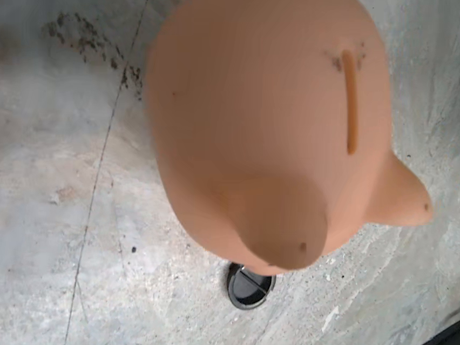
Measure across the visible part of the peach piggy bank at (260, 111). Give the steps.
Real span ≈ 9.0 cm
Opposite edges: (154, 144), (388, 73)
Span in the image = √((388 − 154)² + (144 − 73)²) = 245 px
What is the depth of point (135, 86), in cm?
17.7
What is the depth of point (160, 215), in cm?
19.9
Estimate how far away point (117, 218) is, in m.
0.19
